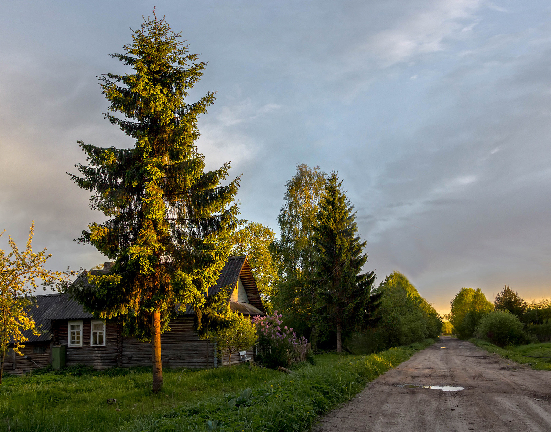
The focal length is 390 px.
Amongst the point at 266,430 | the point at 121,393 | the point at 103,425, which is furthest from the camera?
the point at 121,393

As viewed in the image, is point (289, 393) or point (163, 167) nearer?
point (289, 393)

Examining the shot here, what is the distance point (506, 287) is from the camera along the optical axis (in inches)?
2059

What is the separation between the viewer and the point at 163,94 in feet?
44.7

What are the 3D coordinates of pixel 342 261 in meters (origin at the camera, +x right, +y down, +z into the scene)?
(5.56, 3.79, 32.80)

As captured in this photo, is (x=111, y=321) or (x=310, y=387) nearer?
(x=310, y=387)

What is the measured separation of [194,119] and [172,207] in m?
3.32

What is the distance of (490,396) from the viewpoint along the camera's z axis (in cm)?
1061

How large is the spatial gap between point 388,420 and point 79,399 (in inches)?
376

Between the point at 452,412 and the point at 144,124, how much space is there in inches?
509

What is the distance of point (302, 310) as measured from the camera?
1413 inches

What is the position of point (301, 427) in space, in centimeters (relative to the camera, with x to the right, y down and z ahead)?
(47, 391, 724)

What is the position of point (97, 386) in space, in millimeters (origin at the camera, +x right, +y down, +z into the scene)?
(-6770, 6482, 14463)

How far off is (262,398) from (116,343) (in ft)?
57.5

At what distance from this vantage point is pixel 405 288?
80.5 meters

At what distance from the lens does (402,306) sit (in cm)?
4273

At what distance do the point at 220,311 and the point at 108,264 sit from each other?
13.4 metres

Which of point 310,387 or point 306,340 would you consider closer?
point 310,387

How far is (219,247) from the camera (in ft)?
44.2

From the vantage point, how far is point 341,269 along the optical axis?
1284 inches

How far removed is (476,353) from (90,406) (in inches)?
1250

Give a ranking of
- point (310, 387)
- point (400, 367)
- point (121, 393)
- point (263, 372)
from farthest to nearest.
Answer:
1. point (400, 367)
2. point (263, 372)
3. point (121, 393)
4. point (310, 387)

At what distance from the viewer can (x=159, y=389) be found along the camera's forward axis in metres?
12.8
